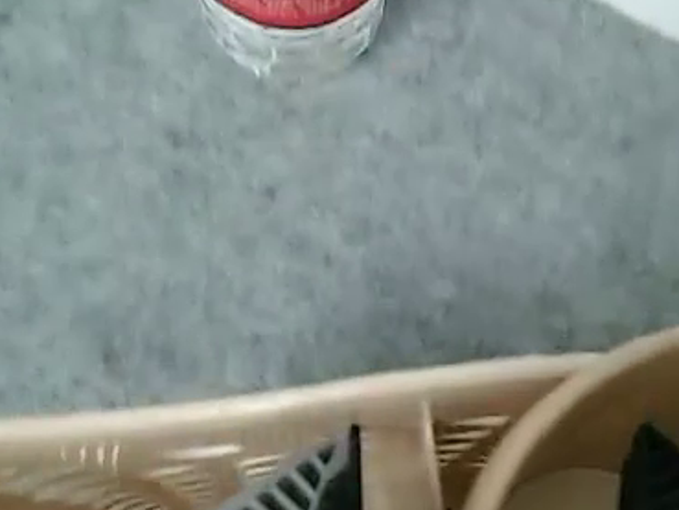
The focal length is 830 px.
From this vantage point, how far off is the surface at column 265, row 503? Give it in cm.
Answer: About 10.6 cm.
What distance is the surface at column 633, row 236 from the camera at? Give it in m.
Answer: About 0.264 m.
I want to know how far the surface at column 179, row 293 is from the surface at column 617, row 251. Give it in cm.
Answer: About 13.8 cm.
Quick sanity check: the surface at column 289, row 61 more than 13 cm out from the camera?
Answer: Yes.
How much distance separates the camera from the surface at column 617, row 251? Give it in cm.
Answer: About 26.3 cm.
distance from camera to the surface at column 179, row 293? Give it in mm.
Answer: About 258 mm.
